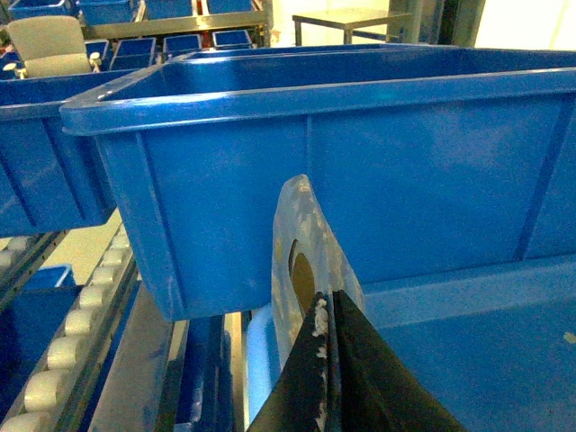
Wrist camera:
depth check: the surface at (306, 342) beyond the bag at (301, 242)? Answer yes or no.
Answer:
No.
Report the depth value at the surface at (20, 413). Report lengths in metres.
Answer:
About 0.266 metres.
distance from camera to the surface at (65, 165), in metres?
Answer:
About 0.454 metres.
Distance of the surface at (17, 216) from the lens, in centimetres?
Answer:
About 47.7 centimetres.
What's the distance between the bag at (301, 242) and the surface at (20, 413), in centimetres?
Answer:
About 28.0 centimetres.
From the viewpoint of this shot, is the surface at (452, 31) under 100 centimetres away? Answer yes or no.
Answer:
Yes.
